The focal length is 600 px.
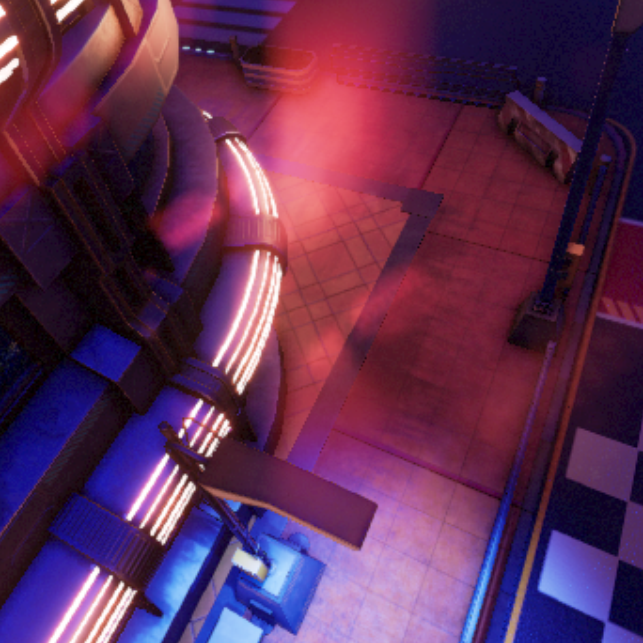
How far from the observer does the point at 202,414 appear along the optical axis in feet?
20.7

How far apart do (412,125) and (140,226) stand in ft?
35.3

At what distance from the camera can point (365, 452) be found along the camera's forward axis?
10.9 meters

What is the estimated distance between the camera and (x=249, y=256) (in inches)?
291

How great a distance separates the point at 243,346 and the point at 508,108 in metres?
10.8

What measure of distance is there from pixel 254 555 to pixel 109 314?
4093 millimetres

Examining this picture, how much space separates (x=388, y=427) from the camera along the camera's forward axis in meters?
11.0

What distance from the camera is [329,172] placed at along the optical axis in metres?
14.8

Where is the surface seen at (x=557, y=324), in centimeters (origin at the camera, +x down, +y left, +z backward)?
(-2, -412, -1106)

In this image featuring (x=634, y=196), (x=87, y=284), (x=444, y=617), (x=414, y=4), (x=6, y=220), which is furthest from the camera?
(x=414, y=4)

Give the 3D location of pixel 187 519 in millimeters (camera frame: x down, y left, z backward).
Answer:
(3056, 2149, -9708)

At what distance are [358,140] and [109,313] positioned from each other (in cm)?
1124

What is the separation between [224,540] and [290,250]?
6.26m

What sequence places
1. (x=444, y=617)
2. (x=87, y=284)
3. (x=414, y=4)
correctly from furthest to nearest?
(x=414, y=4) > (x=444, y=617) > (x=87, y=284)

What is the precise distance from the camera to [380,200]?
14.1 metres

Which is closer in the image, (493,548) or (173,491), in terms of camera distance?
(173,491)

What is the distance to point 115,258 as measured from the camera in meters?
4.83

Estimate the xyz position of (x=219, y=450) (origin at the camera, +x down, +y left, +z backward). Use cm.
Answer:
(98, 82, -479)

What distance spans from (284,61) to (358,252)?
6.79 m

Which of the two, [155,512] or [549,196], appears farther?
[549,196]

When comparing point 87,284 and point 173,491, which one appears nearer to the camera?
point 87,284

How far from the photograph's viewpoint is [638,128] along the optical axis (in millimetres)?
14656

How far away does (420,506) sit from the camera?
10274mm
